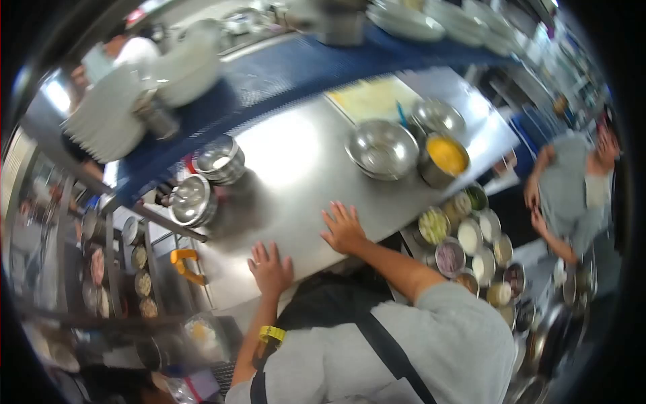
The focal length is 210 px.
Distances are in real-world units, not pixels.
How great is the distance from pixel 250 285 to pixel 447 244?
69.1 cm

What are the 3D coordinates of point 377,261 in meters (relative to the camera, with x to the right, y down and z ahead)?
(0.166, 0.147, 0.494)

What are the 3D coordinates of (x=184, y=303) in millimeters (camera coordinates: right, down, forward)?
(-905, 702, 1119)

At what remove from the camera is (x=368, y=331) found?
214 millimetres

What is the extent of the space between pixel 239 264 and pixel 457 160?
853 millimetres

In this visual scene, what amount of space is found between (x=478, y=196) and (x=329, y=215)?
0.63m

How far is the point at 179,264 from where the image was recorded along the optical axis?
1.635ft

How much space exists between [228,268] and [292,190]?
35.8 centimetres

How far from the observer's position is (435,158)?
1.963 ft

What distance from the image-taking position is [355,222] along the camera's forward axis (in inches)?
24.02

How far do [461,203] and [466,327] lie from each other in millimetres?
503

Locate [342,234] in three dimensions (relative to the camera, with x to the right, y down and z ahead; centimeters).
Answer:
(8.7, 8.8, 59.1)

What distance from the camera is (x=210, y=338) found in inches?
35.47

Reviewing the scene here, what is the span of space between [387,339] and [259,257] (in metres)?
0.48

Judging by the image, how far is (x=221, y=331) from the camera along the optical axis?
37.20 inches

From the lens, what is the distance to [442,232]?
0.60 meters

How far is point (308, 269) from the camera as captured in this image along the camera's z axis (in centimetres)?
60.0

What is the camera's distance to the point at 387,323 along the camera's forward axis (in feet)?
0.69
